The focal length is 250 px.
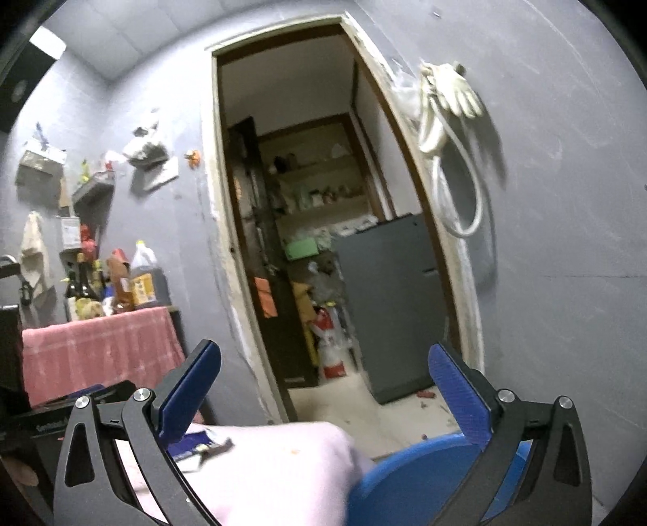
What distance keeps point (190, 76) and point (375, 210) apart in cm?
162.2

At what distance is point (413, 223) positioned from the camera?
1.109 metres

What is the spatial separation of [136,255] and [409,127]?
41.74 inches

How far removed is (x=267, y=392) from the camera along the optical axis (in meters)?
0.749

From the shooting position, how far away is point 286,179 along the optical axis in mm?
2064

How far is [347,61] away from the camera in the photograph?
1.309m

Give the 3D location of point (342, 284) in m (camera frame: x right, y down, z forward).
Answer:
(0.095, 0.065, 1.115)

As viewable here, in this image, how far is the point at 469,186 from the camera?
0.687 m

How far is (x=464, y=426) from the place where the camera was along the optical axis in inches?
2.63

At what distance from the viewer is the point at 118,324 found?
1.489 feet

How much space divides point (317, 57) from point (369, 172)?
103.5 cm

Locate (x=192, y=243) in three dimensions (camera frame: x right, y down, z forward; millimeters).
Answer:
(-434, -90, 761)

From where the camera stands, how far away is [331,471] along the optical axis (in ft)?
0.716

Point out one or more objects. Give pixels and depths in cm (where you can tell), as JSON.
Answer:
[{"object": "open doorway", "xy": [324, 202], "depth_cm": 203.6}, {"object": "round blue plastic basin", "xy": [409, 482]}]

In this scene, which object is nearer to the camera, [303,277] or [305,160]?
[303,277]

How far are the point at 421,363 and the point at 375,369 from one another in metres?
0.232

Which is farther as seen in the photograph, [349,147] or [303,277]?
[349,147]

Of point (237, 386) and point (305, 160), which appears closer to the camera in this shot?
point (237, 386)
